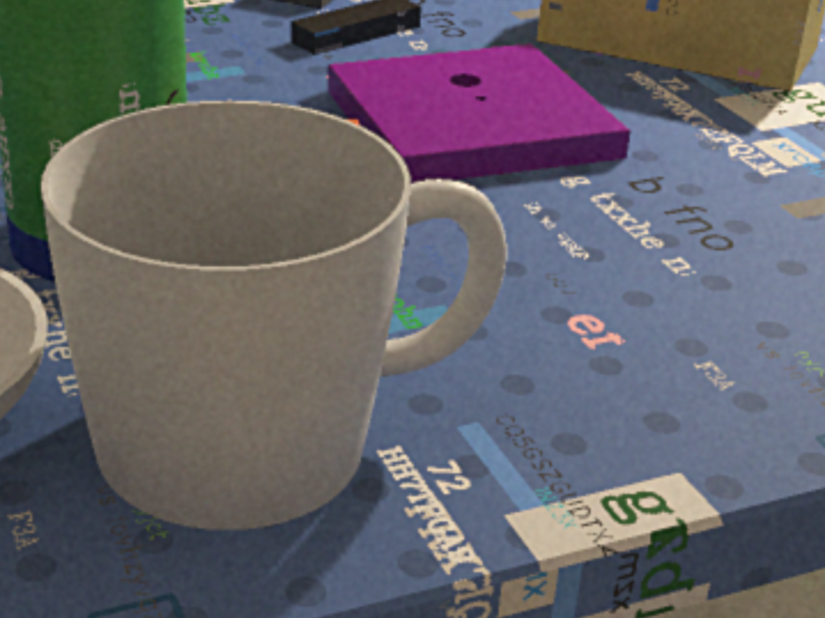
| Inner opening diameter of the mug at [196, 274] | 8.6 cm |
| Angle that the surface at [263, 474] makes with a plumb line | 8° |
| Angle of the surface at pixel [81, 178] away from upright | 3° |
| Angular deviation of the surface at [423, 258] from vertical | 90° |
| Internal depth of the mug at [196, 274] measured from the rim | 7.7 cm |
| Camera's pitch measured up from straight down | 58° |
